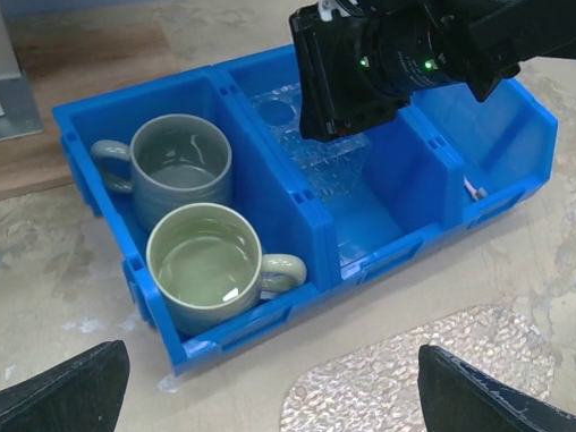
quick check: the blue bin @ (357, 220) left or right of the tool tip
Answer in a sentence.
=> Relative to the gripper, the blue bin @ (357, 220) is on the right.
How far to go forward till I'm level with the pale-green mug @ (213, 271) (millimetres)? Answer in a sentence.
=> To be level with the pale-green mug @ (213, 271), the gripper must still advance 207 millimetres.
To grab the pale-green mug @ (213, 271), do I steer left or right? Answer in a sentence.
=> The lateral correction needed for the pale-green mug @ (213, 271) is to the left.
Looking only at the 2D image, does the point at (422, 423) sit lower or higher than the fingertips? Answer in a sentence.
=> The point at (422, 423) is lower in the 2D image.
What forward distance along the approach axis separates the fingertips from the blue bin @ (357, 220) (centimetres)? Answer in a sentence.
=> The remaining forward travel before the fingers are even with the blue bin @ (357, 220) is 32.8 centimetres.
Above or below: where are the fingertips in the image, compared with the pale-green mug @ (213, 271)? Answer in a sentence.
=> In the image, the fingertips are below the pale-green mug @ (213, 271).
